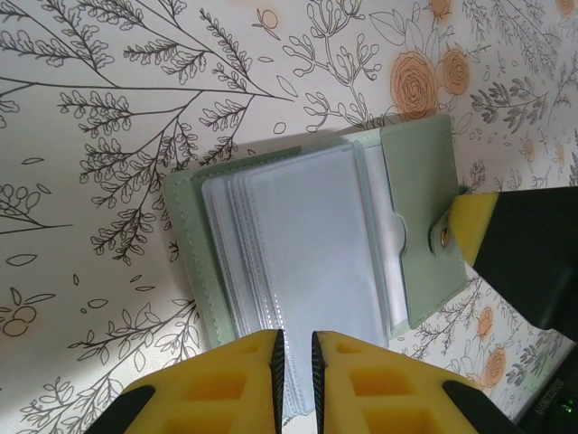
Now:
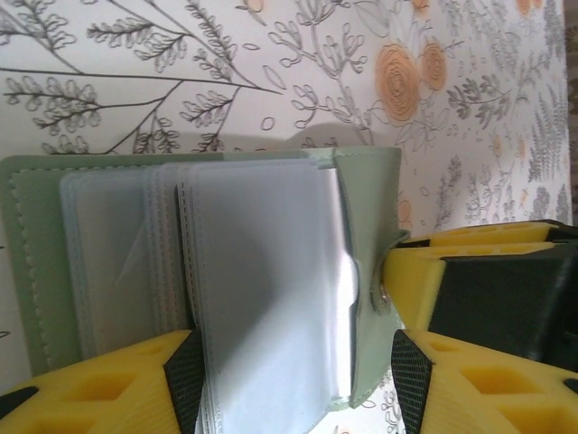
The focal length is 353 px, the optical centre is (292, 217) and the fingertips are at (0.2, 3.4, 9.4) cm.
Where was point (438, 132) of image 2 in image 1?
[459, 136]
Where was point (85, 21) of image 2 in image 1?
[122, 44]
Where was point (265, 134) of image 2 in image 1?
[276, 137]
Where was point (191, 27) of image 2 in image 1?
[211, 45]
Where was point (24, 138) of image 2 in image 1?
[72, 140]
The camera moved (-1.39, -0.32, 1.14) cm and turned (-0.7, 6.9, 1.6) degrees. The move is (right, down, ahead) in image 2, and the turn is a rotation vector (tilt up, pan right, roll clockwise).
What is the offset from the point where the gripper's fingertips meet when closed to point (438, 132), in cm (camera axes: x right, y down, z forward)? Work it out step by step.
Same point in image 1: (459, 136)
Lens distortion: small
Corrected for the turn = (459, 136) rotated by (0.7, -6.9, -1.6) degrees = (408, 132)
Disparity in x = 408 - 438 = -30 px
Pixels from centre = 408 - 292 = 116 px
Depth = (focal length * move right - pixels from centre * move ahead) / disparity = (353 * (-1.39) - 116 * 1.14) / (-30) = (-490.67 - 132.24) / (-30) = -622.91 / (-30) = 20.8 cm
Right of the camera = (x - centre x) * depth / focal length = (438 - 292) * 20.8 / 353 = 8.6 cm
Down from the camera = (y - centre y) * depth / focal length = (132 - 217) * 20.8 / 353 = -5.0 cm
From the fingertips = (right, down, depth) - fingertips = (8.6, -5.0, 20.8) - (0.2, 3.4, 9.4) = (8.4, -8.4, 11.4) cm
Is that point where the fingertips would close? no
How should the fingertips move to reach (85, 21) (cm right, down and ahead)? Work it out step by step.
Same point in image 1: (122, 44)
Lens distortion: small
Corrected for the turn = (122, 44) rotated by (0.7, -6.9, -1.6) degrees = (59, 32)
Disparity in x = 59 - 85 = -26 px
Pixels from centre = 59 - 292 = -233 px
Depth = (focal length * move right - pixels from centre * move ahead) / disparity = (353 * (-1.39) - (-233) * 1.14) / (-26) = (-490.67 - (-265.62)) / (-26) = -225.05 / (-26) = 8.7 cm
Right of the camera = (x - centre x) * depth / focal length = (85 - 292) * 8.7 / 353 = -5.1 cm
Down from the camera = (y - centre y) * depth / focal length = (21 - 217) * 8.7 / 353 = -4.8 cm
From the fingertips = (right, down, depth) - fingertips = (-5.1, -4.8, 8.7) - (0.2, 3.4, 9.4) = (-5.3, -8.2, -0.7) cm
Is that point where the fingertips would close? no
